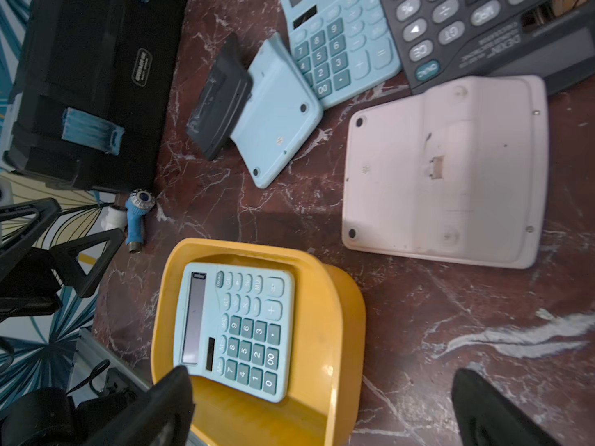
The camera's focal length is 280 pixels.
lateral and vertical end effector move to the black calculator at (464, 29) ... 10 centimetres right, 12 centimetres up
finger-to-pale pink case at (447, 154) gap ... 16 centimetres
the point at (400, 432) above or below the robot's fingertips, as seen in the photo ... below
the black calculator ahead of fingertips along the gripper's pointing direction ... 17 centimetres
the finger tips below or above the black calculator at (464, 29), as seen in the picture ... below
